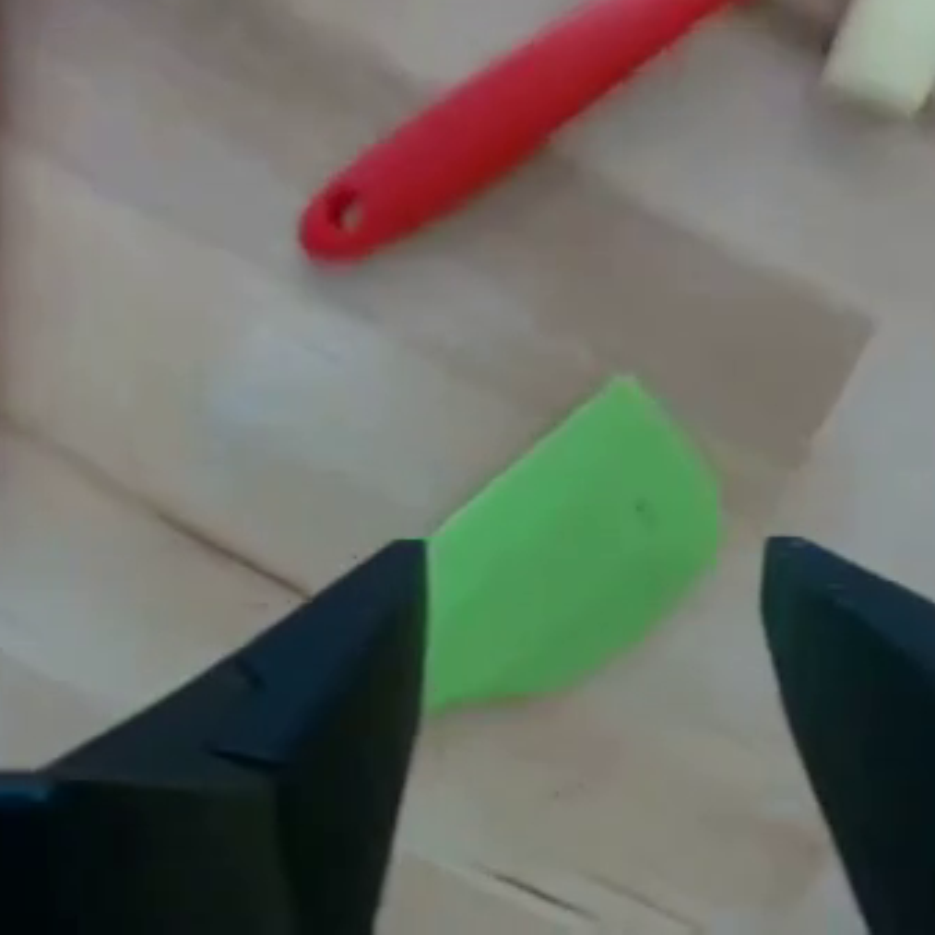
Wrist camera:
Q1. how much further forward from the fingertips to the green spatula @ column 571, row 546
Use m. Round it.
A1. 0.06

